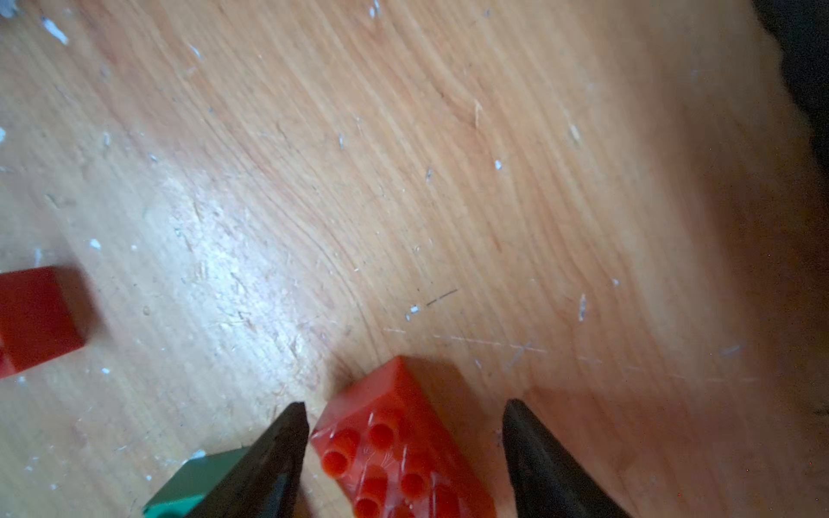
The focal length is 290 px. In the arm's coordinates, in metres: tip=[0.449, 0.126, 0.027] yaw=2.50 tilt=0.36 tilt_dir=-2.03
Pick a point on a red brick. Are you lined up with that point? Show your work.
Red brick: at (394, 448)
Spot straight below the gripper: (408, 419)
Error right in the picture ≈ -0.003 m
Error up in the picture ≈ -0.002 m
Picture right, in the arm's axes = (cos(yaw), sin(yaw)) = (cos(2.50), sin(2.50)) = (-0.801, 0.598)
Picture up, in the arm's axes = (-sin(yaw), cos(yaw)) = (-0.598, -0.801)
Move = error right × picture right + error up × picture up = -0.003 × (-0.801, 0.598) + (-0.002) × (-0.598, -0.801) = (0.004, 0.000) m
Goal = tip + move = (0.449, 0.126) + (0.004, 0.000) = (0.453, 0.126) m
Length of the move = √(0.004² + 0.000²) = 0.004 m
Lined up (within 0.02 m)? 0.004 < 0.02, so yes
